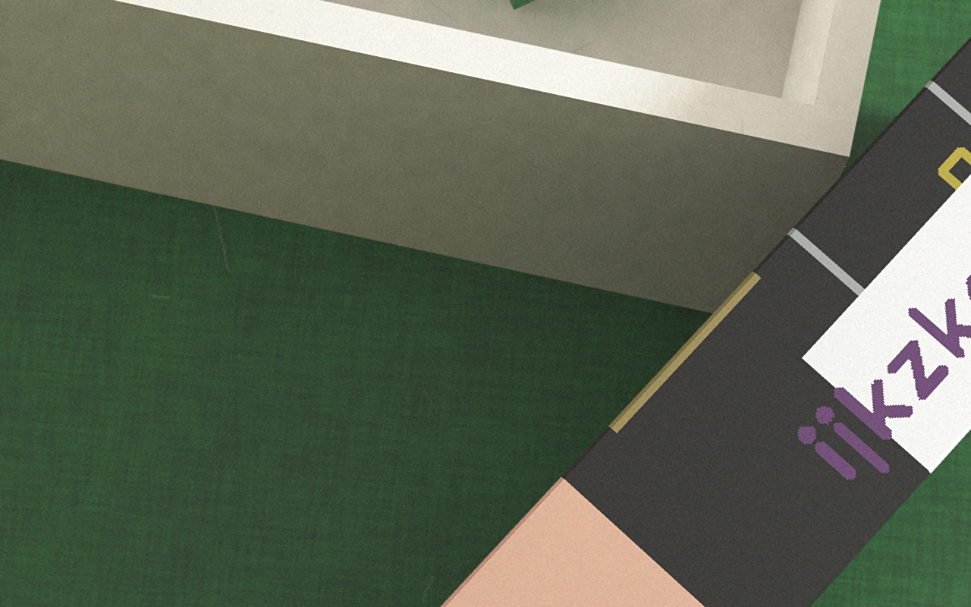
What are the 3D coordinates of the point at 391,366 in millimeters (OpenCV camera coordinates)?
(-26, 17, 769)

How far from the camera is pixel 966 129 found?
1.891 feet

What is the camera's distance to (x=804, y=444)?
562mm

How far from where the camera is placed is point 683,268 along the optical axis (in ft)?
2.404

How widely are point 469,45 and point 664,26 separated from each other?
186 mm

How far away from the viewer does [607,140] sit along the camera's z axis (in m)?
0.635

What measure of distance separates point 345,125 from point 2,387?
0.153 meters

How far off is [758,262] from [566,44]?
4.33 inches

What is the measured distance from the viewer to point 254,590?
756 millimetres

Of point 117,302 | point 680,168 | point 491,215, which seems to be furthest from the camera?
point 117,302

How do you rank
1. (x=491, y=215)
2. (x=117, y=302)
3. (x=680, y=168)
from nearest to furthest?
(x=680, y=168) < (x=491, y=215) < (x=117, y=302)

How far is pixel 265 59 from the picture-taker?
63.2cm

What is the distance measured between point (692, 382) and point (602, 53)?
23.8 cm

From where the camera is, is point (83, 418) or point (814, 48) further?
point (83, 418)

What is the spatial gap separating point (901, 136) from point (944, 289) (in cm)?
3.3

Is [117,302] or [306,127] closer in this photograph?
[306,127]

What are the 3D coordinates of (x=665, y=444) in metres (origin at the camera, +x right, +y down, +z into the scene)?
(0.036, 0.028, 0.562)

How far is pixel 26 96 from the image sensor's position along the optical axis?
710mm

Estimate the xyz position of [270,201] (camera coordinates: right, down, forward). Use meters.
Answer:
(-0.058, -0.028, 0.761)

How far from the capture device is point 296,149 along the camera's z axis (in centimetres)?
70.2

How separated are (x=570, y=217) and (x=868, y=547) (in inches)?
5.15

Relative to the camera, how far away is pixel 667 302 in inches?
30.40

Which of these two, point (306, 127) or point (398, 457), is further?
point (398, 457)
